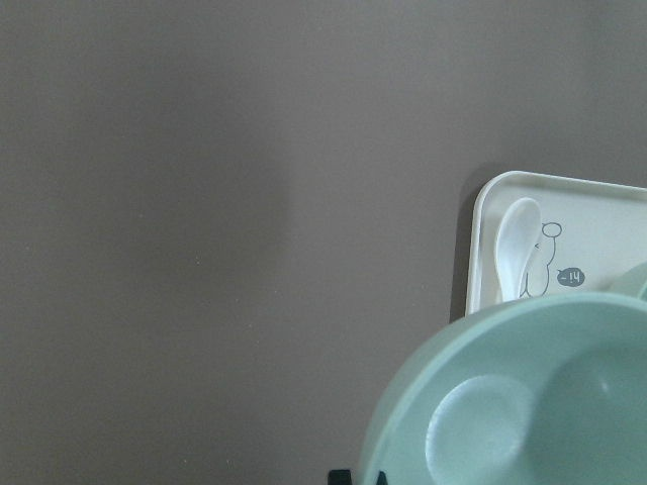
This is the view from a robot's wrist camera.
Which one is less deep in the scene, the spot at 579,164 or the spot at 315,418?
spot at 315,418
the spot at 464,138 vs the spot at 106,232, which is further away
spot at 464,138
distance camera the spot at 541,106
Report lengths in centimeters.
37.9
